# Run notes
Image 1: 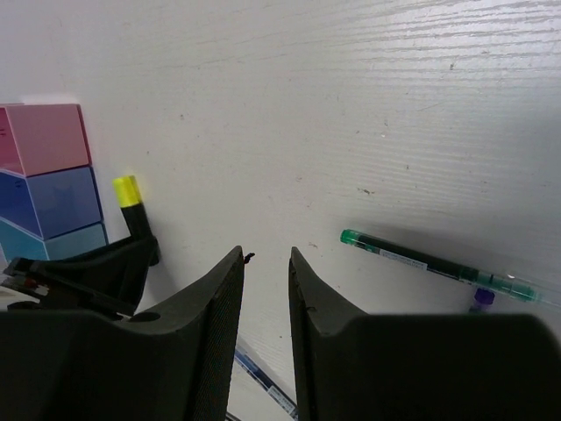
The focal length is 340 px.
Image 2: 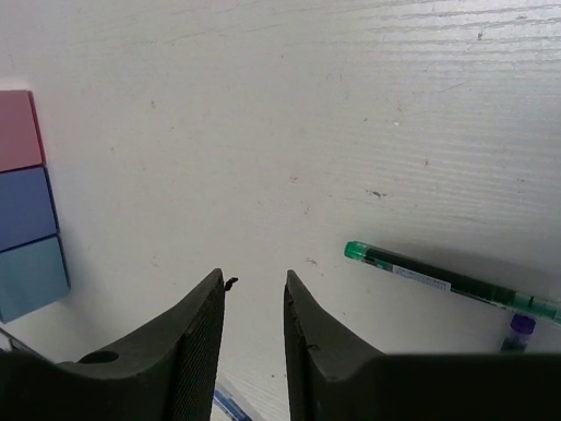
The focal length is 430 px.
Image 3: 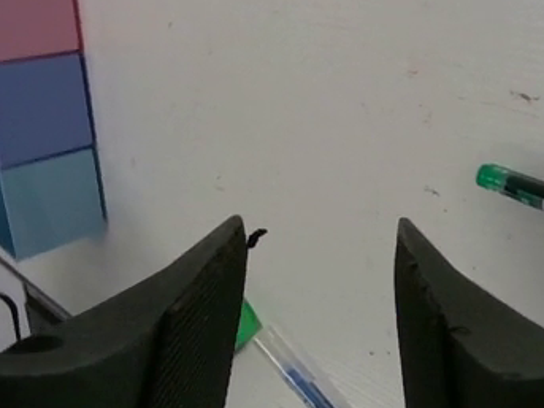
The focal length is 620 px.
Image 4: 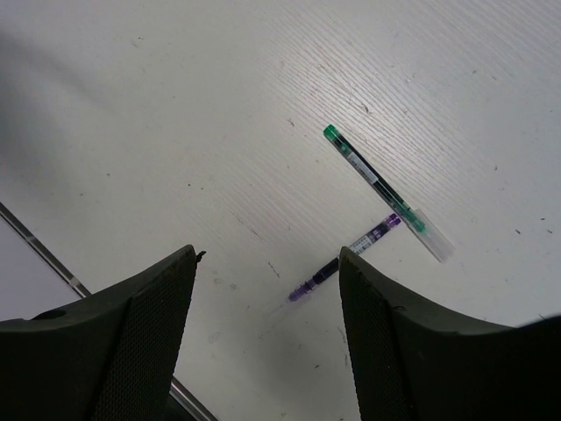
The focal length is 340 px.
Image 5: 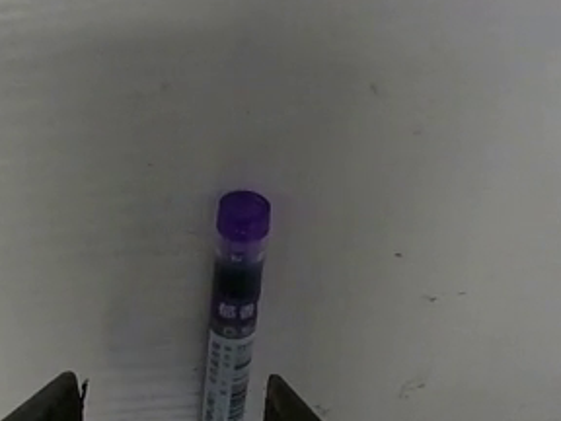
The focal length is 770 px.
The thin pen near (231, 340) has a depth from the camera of 15 centimeters.
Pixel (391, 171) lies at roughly 14 centimeters from the camera.
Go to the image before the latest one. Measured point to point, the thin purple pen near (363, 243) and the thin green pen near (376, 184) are 5 centimeters apart.
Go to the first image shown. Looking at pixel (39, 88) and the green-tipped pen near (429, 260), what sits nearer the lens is the green-tipped pen near (429, 260).
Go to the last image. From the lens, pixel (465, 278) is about 16 centimeters away.
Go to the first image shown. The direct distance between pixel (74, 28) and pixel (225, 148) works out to 24 centimeters.
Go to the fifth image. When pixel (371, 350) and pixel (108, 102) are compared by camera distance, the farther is pixel (371, 350).
